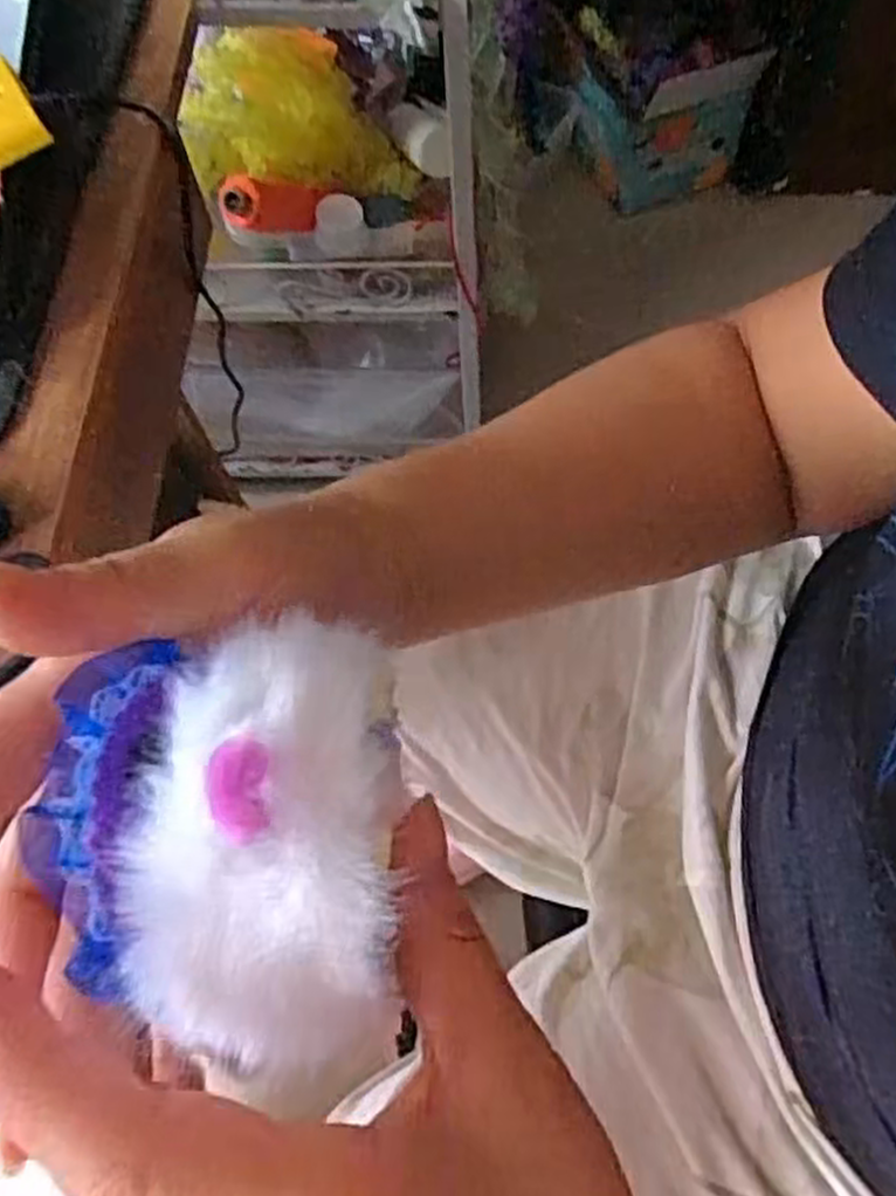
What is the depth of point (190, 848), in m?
0.157
